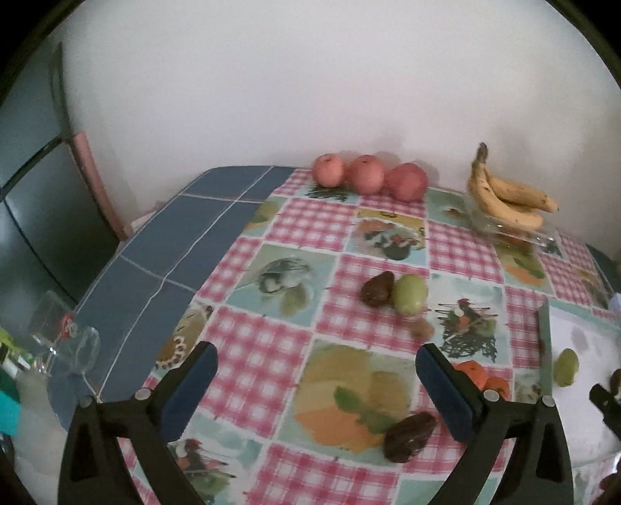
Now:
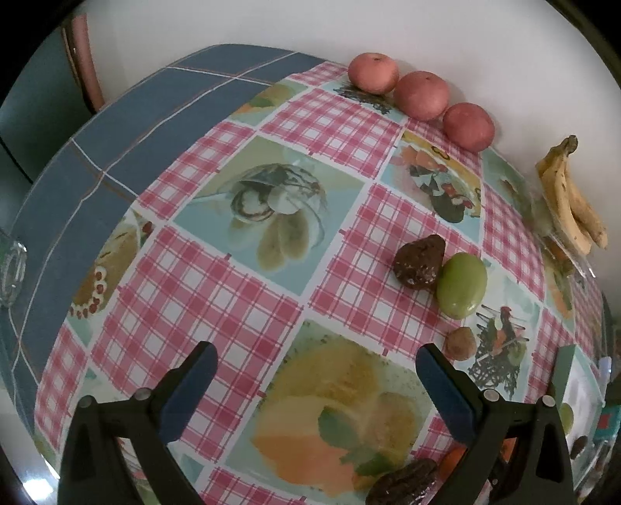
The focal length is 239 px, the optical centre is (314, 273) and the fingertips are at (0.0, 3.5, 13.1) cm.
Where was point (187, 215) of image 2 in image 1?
[234, 298]
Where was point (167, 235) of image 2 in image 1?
[224, 311]
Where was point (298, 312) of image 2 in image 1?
[310, 336]
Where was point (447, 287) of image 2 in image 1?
[396, 300]
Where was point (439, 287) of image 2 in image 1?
[393, 301]
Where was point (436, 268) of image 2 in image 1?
[385, 290]
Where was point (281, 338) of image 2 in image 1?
[302, 351]
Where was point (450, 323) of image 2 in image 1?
[408, 321]
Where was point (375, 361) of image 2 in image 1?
[363, 353]
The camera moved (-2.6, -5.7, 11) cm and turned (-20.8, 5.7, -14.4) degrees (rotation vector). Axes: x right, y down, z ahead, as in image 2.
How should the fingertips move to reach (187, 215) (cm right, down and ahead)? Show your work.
Match in image 1: (234, 298)
Lens distortion: too large to triangulate
Estimated depth ≈ 16.4 cm
Right of the camera ≈ -10.0 cm
Down from the camera ≈ -4.5 cm
From the fingertips = (right, down, depth) - fingertips = (-10.0, -4.5, 16.4) - (0.0, 3.5, 13.1) = (-10.0, -8.0, 3.3) cm
Between the fingers? no
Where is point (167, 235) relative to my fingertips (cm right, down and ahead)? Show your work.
Match in image 1: (224, 311)
Lens distortion: too large to triangulate
Estimated depth ≈ 15.6 cm
Right of the camera ≈ -11.2 cm
Down from the camera ≈ -2.8 cm
From the fingertips = (right, down, depth) - fingertips = (-11.2, -2.8, 15.6) - (0.0, 3.5, 13.1) = (-11.2, -6.3, 2.5) cm
Between the fingers? no
